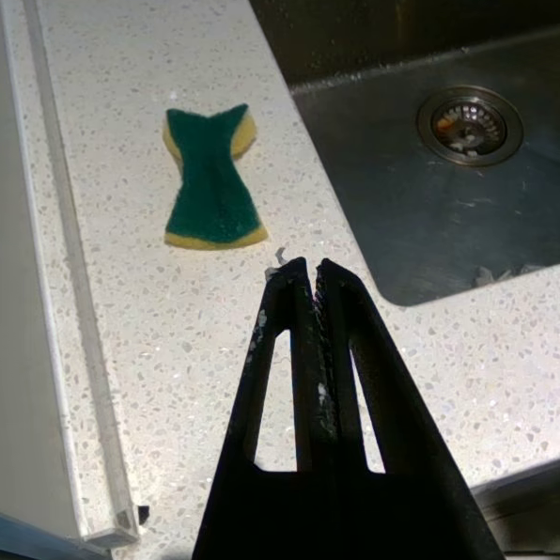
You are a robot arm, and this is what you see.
Project the centers of the drain and the sponge onto the image's horizontal axis. Which end of the resulting interval, left or right, comes from the drain?
Right

If the two objects were slid sideways until they lined up along the camera's line of sight, which would block the other from view, the sponge or the drain?
The sponge

Excluding the object nearer the right edge of the view, which one remains, the sponge or the drain?
The sponge

Is `depth(the sponge) - depth(the drain)` positive or negative?
Negative

